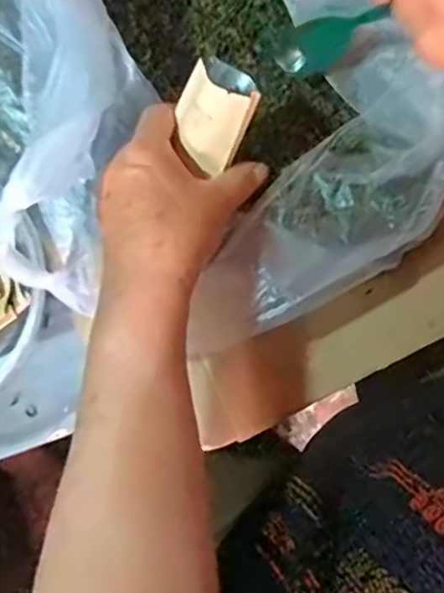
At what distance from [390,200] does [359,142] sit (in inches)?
1.98

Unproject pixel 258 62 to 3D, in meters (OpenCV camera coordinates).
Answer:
(0.028, -0.181, 0.485)

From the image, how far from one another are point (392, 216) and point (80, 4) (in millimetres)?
235

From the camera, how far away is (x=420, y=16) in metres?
0.301

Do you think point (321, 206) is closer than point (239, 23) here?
Yes

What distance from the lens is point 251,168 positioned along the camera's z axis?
405 mm

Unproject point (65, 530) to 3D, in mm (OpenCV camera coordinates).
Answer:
(-66, 100, 303)

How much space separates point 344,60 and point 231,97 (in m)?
0.117

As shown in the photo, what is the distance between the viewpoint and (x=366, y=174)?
41.5cm

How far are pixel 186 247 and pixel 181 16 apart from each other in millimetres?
250

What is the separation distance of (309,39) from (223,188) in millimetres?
139

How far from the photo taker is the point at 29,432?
1.552 ft

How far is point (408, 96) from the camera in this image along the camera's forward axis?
1.370 ft

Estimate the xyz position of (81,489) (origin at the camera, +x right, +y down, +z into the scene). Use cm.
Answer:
(-6.1, 8.4, 30.7)

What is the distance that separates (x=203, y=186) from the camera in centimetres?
37.4

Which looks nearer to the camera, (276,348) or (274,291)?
(274,291)

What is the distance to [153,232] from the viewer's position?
0.346m

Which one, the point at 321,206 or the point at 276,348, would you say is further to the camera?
the point at 276,348

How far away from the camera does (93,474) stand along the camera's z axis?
307mm

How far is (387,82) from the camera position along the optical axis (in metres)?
0.424

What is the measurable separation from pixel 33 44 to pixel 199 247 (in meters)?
0.176
